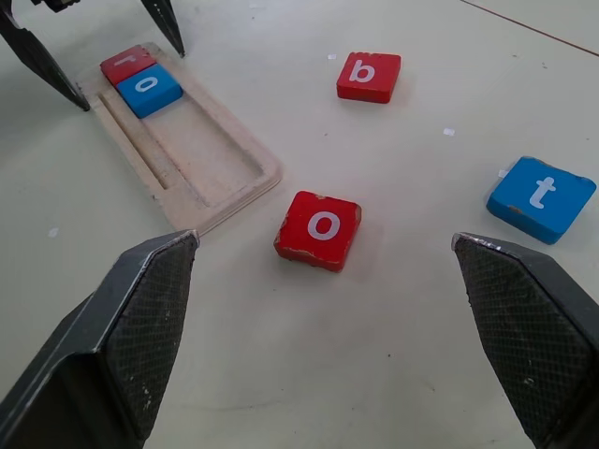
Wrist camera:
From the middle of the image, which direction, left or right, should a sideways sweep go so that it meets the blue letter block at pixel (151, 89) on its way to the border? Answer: Left.
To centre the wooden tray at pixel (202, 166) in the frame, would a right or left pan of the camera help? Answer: Left.
